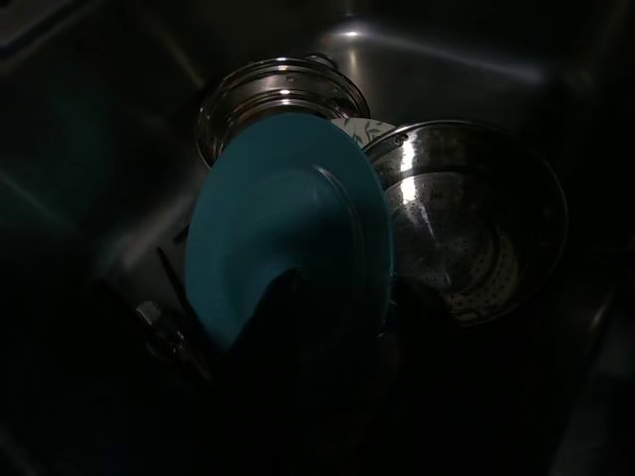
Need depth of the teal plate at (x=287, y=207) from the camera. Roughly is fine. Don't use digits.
two hundred seventy-seven millimetres
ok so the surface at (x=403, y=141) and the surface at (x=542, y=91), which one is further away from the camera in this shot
the surface at (x=542, y=91)
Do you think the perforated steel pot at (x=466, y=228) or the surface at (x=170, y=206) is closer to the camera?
the perforated steel pot at (x=466, y=228)
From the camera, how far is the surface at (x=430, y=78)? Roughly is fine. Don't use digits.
four hundred eighty millimetres
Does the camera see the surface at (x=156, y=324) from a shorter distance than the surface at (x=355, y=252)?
no
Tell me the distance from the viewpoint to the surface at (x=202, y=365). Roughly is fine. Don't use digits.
three hundred twenty-three millimetres
